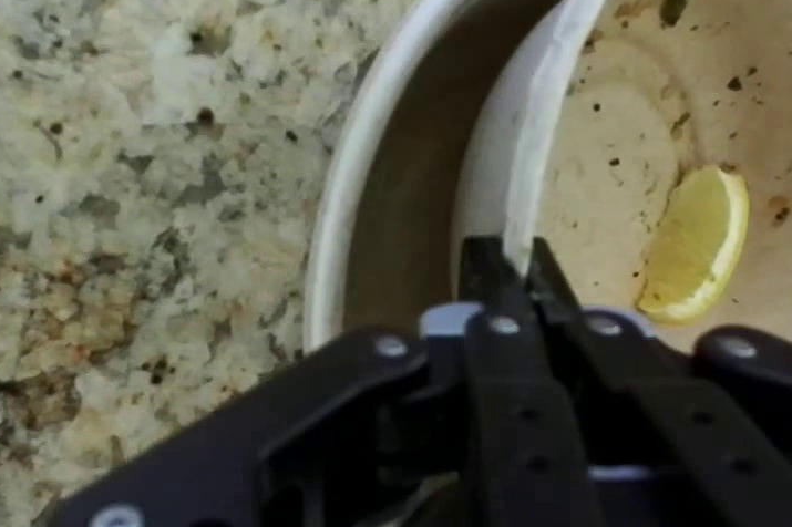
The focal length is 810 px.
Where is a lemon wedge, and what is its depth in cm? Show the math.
Location: (695, 251)
Edge pixels: (667, 324), (725, 172)
Span in pixels = √((725 − 667)² + (324 − 172)²) = 163 px
Actual span ≈ 5.5 cm
Distance = focal length × actual span / span in pixels = 810 × 5.5 / 163 = 27.3 cm
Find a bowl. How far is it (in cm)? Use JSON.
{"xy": [734, 50], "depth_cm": 26.8}
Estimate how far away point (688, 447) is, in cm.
9.2
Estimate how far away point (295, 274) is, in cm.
24.8
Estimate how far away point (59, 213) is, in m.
0.206
